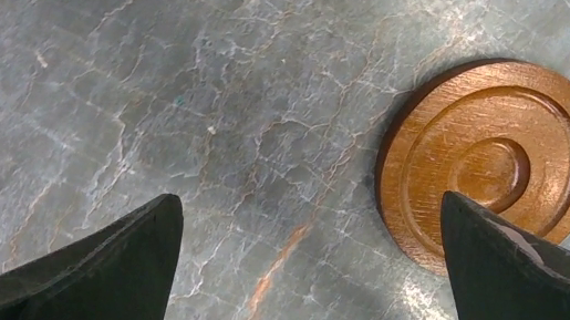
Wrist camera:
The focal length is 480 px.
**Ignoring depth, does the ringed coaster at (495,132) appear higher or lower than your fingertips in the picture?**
higher

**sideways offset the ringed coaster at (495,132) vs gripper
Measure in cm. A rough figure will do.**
right by 8 centimeters

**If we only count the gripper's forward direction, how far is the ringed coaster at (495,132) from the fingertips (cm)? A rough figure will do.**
around 6 centimeters

